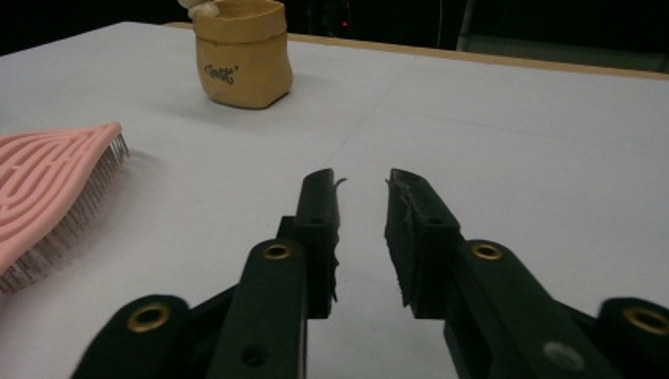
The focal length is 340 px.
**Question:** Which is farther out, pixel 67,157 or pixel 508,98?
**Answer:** pixel 508,98

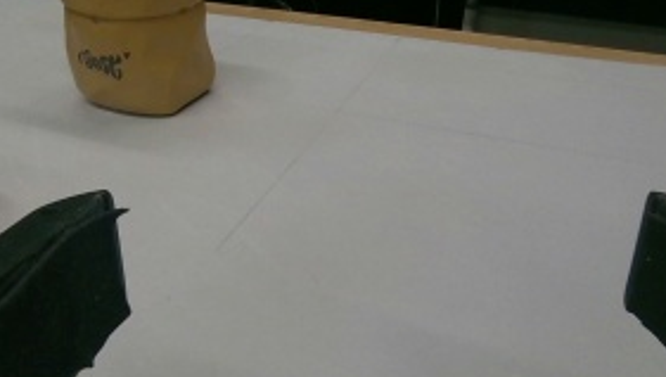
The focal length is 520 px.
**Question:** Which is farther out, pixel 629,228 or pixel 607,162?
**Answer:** pixel 607,162

